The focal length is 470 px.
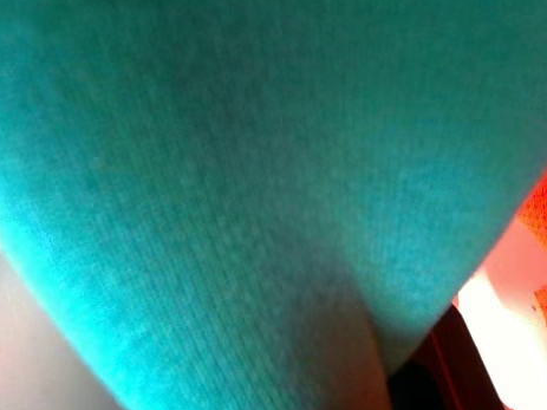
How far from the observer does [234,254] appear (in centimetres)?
5.5

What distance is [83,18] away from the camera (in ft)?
0.167

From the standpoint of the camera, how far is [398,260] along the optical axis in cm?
6.0

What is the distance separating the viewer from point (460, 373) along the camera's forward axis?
0.203 ft

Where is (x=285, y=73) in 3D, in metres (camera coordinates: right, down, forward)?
(0.001, -0.016, 0.056)

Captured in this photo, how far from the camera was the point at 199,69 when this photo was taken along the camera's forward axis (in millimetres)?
54

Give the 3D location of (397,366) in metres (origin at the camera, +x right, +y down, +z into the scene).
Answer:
(0.017, 0.022, 0.063)

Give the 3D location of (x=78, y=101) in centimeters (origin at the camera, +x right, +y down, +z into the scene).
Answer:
(-2.2, -1.2, 5.3)

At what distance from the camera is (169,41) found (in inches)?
2.08

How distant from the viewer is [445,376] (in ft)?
0.203

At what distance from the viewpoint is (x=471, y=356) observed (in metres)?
0.063

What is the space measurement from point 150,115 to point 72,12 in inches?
0.56

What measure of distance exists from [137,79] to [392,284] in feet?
0.132

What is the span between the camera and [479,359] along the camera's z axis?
6.3 cm
